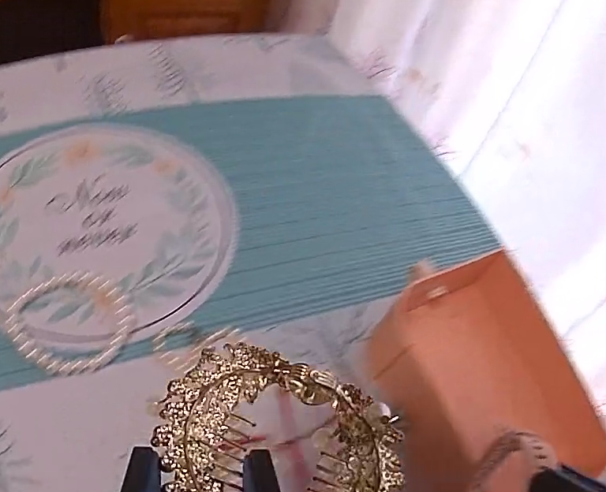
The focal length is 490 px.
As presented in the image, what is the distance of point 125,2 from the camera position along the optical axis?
839 mm

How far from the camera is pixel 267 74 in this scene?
0.491m

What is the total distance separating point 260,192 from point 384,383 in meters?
0.172

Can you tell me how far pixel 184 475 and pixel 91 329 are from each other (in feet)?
0.578

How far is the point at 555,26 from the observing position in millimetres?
402

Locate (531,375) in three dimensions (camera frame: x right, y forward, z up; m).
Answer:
(0.182, 0.338, -0.091)

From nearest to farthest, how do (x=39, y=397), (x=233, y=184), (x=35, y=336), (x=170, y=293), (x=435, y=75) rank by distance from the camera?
1. (x=39, y=397)
2. (x=35, y=336)
3. (x=170, y=293)
4. (x=233, y=184)
5. (x=435, y=75)

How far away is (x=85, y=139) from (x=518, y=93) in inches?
16.98

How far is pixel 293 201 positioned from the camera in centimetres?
38.0

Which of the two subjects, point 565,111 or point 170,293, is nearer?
point 170,293

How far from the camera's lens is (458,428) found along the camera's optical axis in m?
0.245

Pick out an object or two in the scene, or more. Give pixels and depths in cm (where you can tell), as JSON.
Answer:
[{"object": "comb", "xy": [279, 442]}, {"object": "pearl ring", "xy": [70, 328]}, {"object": "box", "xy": [476, 355], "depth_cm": 33.8}]

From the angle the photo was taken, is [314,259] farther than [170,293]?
Yes

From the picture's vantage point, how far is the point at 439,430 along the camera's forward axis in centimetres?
25.8

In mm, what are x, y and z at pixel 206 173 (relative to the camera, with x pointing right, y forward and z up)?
(-74, 374, 58)

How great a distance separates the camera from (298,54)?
1.759 feet

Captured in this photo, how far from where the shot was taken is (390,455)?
0.141 meters

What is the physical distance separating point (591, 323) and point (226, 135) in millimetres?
402
